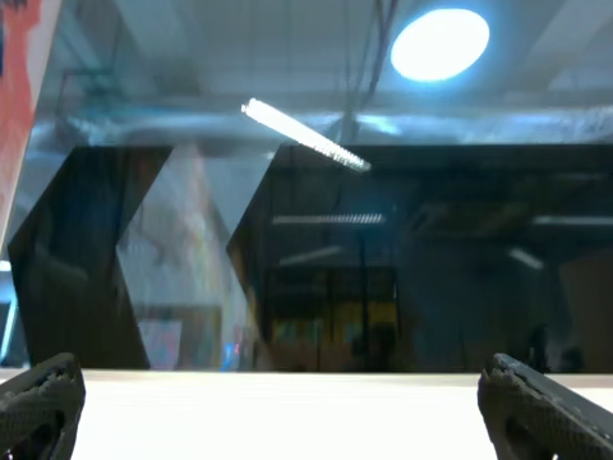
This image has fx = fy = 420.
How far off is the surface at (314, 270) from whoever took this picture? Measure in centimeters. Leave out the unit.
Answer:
75.9
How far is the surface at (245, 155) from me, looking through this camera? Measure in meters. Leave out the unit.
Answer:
0.819
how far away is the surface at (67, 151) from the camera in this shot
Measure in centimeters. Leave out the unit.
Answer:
80.9
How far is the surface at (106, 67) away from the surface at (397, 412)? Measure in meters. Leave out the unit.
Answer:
0.818
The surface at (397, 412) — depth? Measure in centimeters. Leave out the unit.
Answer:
63.5
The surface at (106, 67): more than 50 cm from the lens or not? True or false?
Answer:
true
